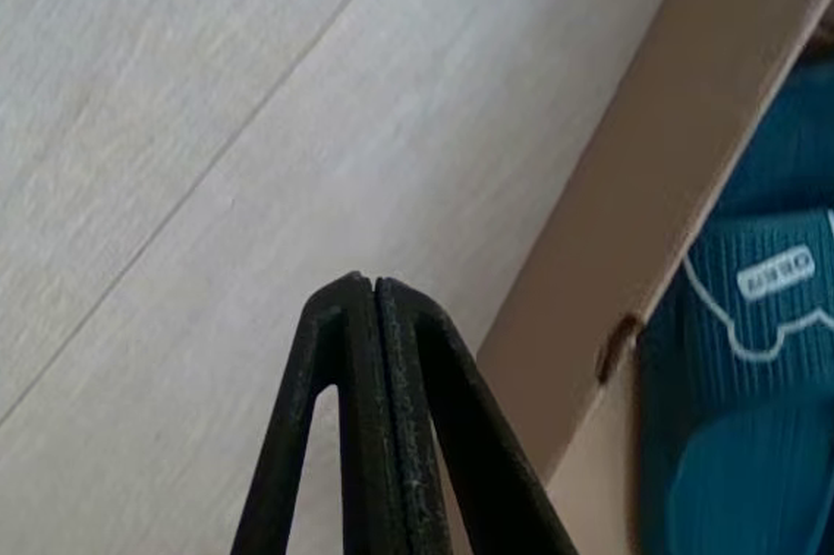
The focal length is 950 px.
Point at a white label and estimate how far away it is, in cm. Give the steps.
Location: (780, 270)
Opposite edges: (739, 289), (813, 257)
Apparent size = √((813 - 739)² + (289 - 257)²) = 81 px
True size ≈ 3.3 cm
Depth = focal length × true size / apparent size = 950 × 3.3 / 81 = 38.7 cm
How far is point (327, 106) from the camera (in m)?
0.449
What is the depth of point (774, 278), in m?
0.412
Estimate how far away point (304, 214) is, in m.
0.465
